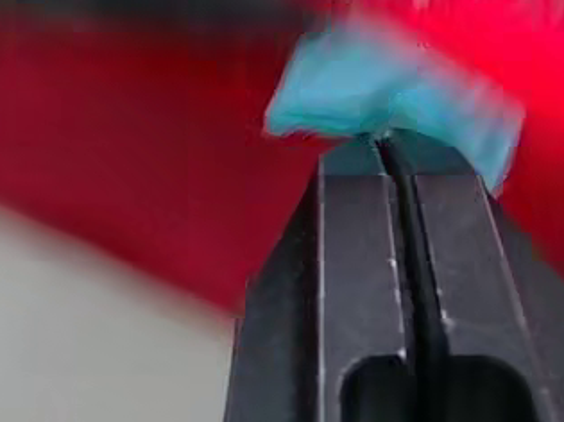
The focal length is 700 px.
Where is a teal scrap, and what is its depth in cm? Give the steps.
Pixel: (384, 97)
Edges: (284, 69), (520, 131)
Size in pixels = sqrt((520 - 284)^2 + (131 - 69)^2) = 244 px
Real size: about 3.2 cm
Distance from the camera = focal length * real size / size in pixels = 700 * 3.2 / 244 = 9.2 cm
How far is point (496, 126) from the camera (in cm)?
9.0
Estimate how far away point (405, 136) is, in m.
0.084
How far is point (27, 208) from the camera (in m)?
0.112
